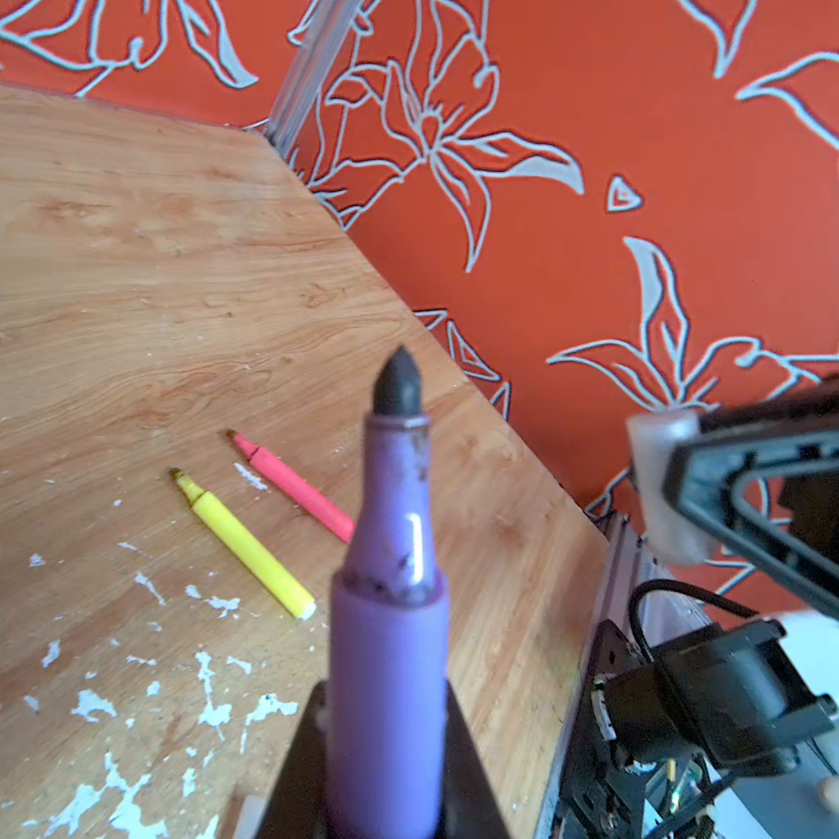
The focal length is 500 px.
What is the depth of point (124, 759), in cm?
22.7
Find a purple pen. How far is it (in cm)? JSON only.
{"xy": [390, 604], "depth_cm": 5.6}
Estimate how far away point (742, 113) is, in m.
0.51
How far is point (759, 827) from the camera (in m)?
0.47
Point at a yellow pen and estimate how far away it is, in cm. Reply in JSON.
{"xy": [297, 601], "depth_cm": 31.1}
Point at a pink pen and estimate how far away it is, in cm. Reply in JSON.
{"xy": [267, 463], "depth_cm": 36.1}
